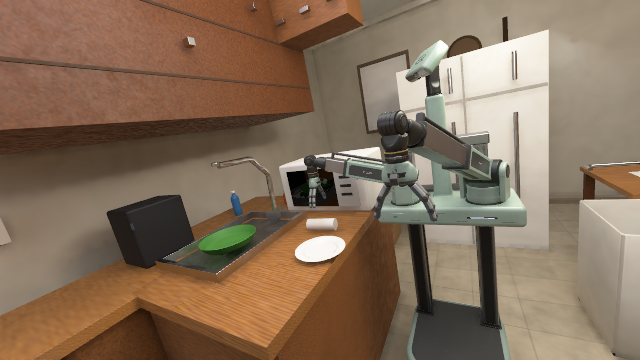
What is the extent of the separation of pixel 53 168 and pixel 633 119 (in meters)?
5.400

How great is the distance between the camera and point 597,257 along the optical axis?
1445 mm

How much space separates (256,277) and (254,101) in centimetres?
125.2

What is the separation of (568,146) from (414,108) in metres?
2.234

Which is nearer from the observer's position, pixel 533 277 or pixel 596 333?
pixel 596 333

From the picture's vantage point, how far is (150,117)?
46.60 inches

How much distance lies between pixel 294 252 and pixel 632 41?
4180 millimetres

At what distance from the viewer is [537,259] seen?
2225mm

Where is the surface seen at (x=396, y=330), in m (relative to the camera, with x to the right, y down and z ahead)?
(0.562, 1.105, 1.778)

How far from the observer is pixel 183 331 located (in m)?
1.082

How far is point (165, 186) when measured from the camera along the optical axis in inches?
81.60

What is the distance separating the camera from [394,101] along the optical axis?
3.767 metres

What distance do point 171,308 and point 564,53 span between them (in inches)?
175.59

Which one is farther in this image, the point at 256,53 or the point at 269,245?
the point at 256,53

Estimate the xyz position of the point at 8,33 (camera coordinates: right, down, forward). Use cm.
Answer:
(-105.8, -49.8, 82.2)

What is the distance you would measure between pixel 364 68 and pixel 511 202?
3.406 meters

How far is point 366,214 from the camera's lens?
159.2 centimetres

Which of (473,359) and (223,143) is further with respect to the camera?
(223,143)

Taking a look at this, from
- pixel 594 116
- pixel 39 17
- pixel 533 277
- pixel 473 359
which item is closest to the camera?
pixel 39 17

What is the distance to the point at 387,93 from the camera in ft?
12.418

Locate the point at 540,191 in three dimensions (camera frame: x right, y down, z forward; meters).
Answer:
(2.033, 0.106, 2.232)

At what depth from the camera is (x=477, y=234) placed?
128.9 cm

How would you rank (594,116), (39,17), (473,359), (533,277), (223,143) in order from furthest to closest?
(594,116), (223,143), (533,277), (473,359), (39,17)
